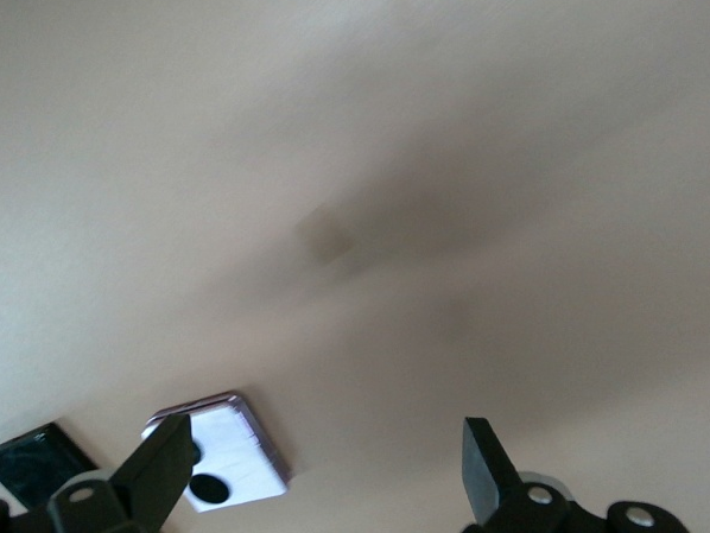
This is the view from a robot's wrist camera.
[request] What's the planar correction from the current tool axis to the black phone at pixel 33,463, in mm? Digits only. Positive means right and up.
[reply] (-231, -109)
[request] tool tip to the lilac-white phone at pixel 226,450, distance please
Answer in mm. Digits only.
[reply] 181
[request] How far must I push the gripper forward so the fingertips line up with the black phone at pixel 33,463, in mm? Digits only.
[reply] 166
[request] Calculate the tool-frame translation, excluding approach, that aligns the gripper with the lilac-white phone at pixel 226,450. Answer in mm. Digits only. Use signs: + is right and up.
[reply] (-79, -84)
